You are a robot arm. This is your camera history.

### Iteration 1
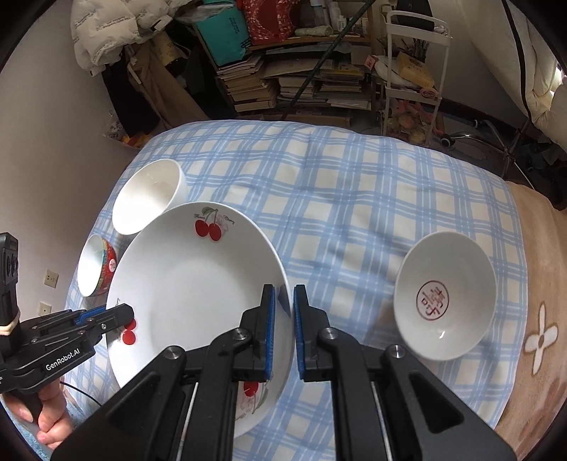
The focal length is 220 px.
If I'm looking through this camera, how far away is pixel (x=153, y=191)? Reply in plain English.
The estimated depth of pixel (x=153, y=191) from the camera is 0.318 meters.
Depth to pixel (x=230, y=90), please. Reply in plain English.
In camera coordinates, pixel (x=230, y=90) has a depth of 0.839 meters.
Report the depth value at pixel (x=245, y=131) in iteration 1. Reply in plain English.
From the look of it, pixel (x=245, y=131) in iteration 1 is 0.363 meters from the camera.

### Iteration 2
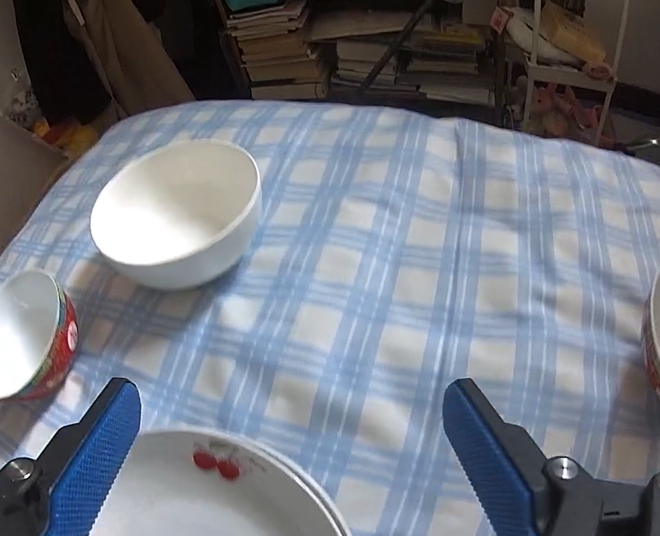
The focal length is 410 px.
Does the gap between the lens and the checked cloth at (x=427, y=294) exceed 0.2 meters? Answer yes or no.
yes
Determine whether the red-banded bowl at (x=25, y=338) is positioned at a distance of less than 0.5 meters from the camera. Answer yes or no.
yes

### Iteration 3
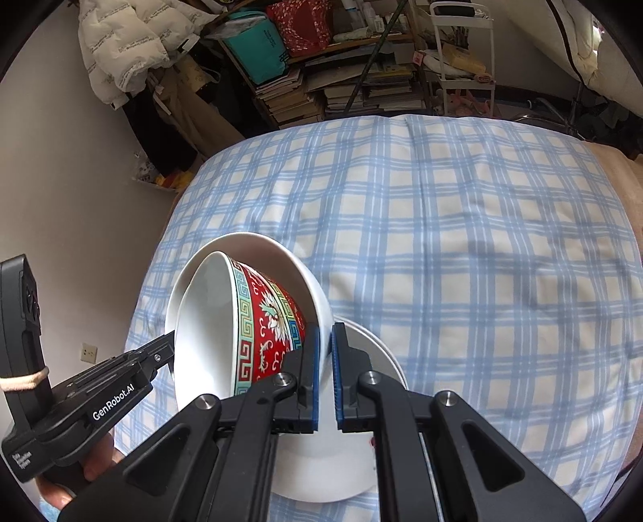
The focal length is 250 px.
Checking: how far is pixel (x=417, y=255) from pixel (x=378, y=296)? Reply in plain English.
Measured in 3D, the distance from pixel (x=417, y=255) to pixel (x=378, y=296) is 0.058 meters.
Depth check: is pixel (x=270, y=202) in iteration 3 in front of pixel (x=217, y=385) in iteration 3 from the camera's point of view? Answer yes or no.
no
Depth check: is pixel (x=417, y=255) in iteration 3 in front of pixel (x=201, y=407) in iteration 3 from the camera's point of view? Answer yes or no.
no

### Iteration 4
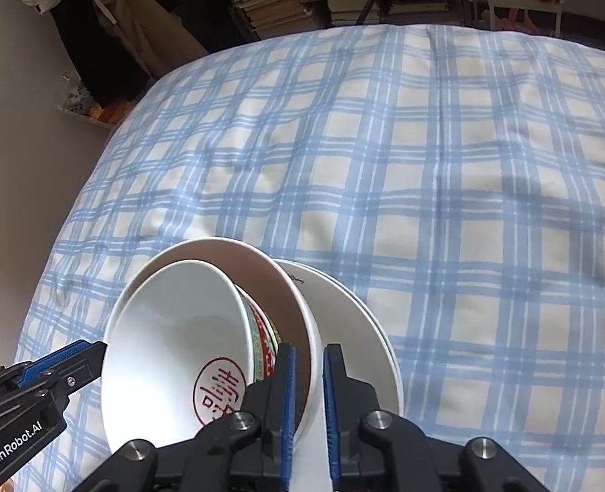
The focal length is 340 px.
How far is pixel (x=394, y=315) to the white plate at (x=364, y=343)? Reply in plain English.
A string stretched from pixel (x=394, y=315) to the white plate at (x=364, y=343) would measure 0.055 meters.
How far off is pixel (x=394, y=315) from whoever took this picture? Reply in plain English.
The camera is separated from pixel (x=394, y=315) by 0.201 meters.
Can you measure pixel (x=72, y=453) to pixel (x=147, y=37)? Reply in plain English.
The estimated distance from pixel (x=147, y=37) to pixel (x=72, y=453) is 1.097 meters.
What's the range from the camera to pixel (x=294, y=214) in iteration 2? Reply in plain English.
Seen from the camera, pixel (x=294, y=214) in iteration 2 lies at a depth of 0.339 meters.
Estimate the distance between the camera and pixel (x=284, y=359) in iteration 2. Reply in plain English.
In camera coordinates, pixel (x=284, y=359) in iteration 2 has a depth of 0.255 meters.
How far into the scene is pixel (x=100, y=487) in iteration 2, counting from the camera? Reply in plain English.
Pixel (x=100, y=487) in iteration 2 is at a depth of 0.075 meters.
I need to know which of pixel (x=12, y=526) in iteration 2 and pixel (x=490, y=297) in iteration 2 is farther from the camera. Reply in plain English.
Between pixel (x=12, y=526) in iteration 2 and pixel (x=490, y=297) in iteration 2, the more distant from the lens is pixel (x=490, y=297) in iteration 2.
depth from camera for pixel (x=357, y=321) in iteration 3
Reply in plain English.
Along the camera's viewing axis, pixel (x=357, y=321) in iteration 3 is 0.237 meters out.
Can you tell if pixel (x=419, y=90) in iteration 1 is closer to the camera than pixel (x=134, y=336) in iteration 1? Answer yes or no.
no
